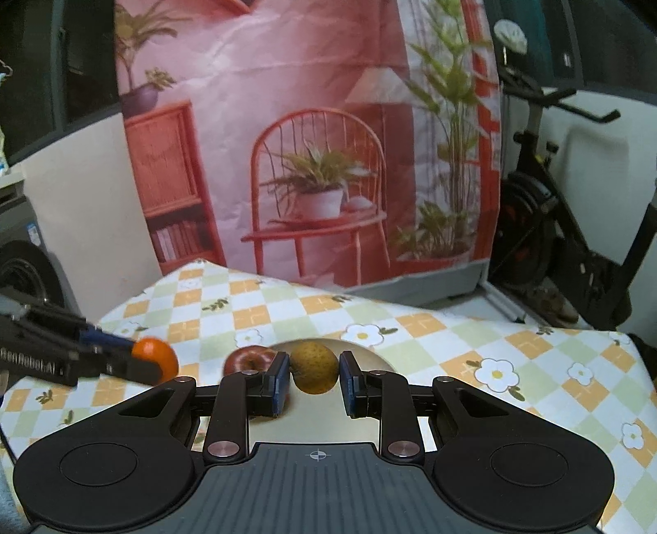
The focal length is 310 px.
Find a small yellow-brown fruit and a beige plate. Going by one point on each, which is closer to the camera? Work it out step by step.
Small yellow-brown fruit: at (313, 364), depth ≈ 13.8 cm
Beige plate: at (311, 417), depth ≈ 28.9 cm
Compare the depths: 13.8 < 28.9
Answer: small yellow-brown fruit
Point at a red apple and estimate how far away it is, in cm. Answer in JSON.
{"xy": [254, 356], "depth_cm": 29.4}
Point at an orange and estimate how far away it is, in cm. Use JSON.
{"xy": [151, 349], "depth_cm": 19.4}
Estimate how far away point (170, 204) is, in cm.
79.9
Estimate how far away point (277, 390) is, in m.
0.10
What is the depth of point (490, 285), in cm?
120.6
